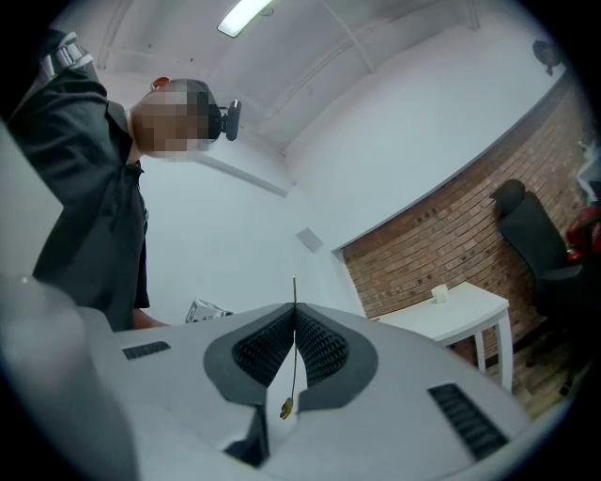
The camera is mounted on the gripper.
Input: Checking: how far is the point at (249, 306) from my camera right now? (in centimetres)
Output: Around 70.5 cm.
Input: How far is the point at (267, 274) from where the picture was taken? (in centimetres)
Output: About 89.6 cm.
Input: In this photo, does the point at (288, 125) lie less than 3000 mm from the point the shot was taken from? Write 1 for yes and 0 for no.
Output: 1
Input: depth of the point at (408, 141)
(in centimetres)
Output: Approximately 86.9 cm.
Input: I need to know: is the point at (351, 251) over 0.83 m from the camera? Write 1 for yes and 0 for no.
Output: 1
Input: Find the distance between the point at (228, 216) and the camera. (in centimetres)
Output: The depth is 92.9 cm.
